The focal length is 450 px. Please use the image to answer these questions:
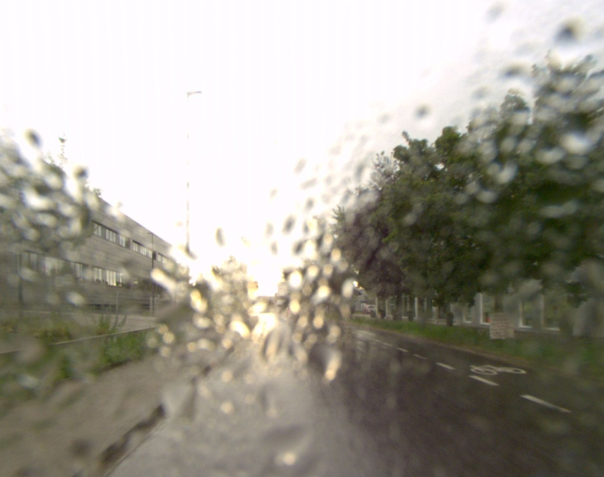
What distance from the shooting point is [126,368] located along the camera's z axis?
10.3 meters

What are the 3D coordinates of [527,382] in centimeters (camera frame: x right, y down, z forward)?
(459, 296, 903)

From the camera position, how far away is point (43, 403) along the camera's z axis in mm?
6596

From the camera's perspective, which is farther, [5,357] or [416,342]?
[416,342]

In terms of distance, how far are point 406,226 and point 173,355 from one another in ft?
26.9

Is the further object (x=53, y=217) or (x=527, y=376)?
(x=53, y=217)

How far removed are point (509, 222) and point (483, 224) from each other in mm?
775

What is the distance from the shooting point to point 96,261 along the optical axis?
38559 mm

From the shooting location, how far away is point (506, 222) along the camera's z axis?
1110 cm

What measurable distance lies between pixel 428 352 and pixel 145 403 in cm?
1019

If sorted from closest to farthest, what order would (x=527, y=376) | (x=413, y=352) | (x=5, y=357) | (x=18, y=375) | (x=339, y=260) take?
1. (x=18, y=375)
2. (x=5, y=357)
3. (x=527, y=376)
4. (x=413, y=352)
5. (x=339, y=260)

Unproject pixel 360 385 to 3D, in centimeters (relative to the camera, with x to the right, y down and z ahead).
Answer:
(119, 300, 889)

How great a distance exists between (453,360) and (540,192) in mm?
4799

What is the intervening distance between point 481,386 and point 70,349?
382 inches

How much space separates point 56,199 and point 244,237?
43047mm

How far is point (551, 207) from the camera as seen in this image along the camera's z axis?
1092cm

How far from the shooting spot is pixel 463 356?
13.0 meters

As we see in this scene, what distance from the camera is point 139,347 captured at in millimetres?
11477

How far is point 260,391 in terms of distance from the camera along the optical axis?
8.16m

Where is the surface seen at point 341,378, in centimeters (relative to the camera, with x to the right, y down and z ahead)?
(89, 321, 994)

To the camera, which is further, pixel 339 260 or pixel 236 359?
pixel 339 260

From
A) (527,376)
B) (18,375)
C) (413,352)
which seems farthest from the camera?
(413,352)

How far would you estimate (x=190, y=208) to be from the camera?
718 inches
